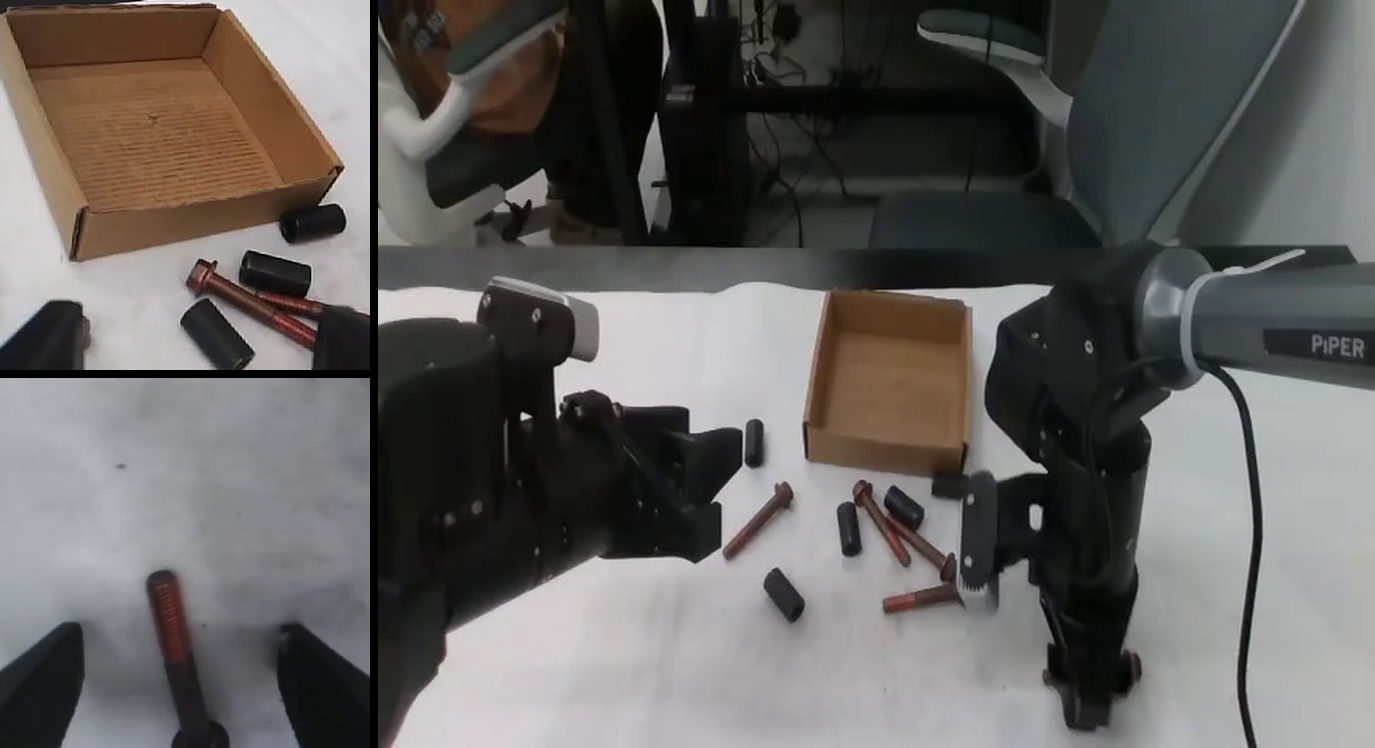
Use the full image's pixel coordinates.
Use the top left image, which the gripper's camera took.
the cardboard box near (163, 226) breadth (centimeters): 15.9
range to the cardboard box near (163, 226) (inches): 12.9
